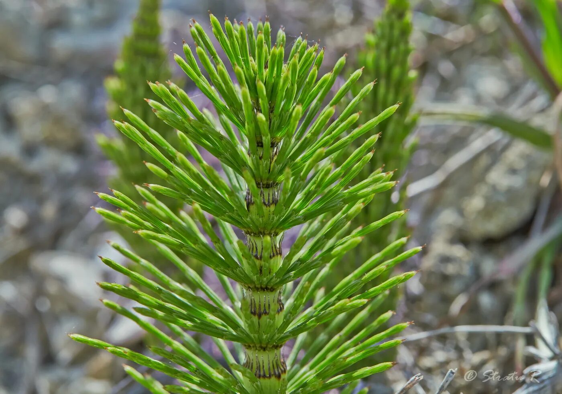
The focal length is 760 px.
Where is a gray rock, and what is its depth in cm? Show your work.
Pixel: (504, 193)
Edges: (472, 239), (536, 149)
Span in the image = √((536 − 472)² + (239 − 149)²) = 110 px
True span ≈ 5.0 cm
Distance = focal length × true span / span in the image = 760 × 5.0 / 110 = 34.5 cm
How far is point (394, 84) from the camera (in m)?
0.264
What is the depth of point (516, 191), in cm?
34.2
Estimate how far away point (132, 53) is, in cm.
31.2
